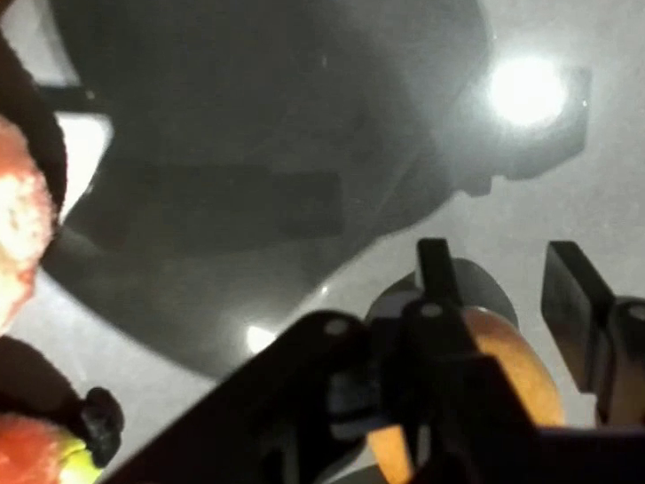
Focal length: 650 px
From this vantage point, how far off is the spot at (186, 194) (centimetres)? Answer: 20.6 cm
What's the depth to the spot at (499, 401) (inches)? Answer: 3.6 in
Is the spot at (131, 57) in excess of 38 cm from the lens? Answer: no
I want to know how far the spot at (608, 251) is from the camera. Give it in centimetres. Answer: 25.1 cm
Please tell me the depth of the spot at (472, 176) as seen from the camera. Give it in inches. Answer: 8.9 in
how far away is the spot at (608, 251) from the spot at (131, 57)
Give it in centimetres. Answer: 18.8 cm
